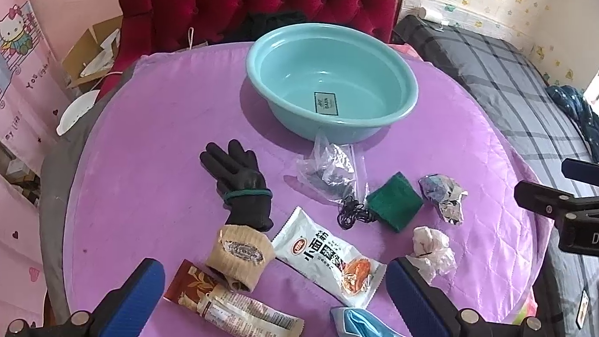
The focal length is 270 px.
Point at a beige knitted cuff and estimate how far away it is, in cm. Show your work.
Position in the image: (241, 259)
Endpoints: (214, 243), (265, 267)
Size in the image = √((265 - 214)² + (267 - 243)²) = 56 px
Physical size ≈ 6.2 cm
Depth = focal length × physical size / size in the image = 270 × 6.2 / 56 = 29.9 cm
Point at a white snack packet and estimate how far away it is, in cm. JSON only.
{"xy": [330, 257], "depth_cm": 30.0}
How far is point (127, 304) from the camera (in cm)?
7.8
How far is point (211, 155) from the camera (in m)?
0.36
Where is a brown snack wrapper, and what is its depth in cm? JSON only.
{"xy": [235, 311], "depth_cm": 27.3}
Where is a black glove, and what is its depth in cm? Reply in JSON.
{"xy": [241, 187], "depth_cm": 32.6}
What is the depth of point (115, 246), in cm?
31.2
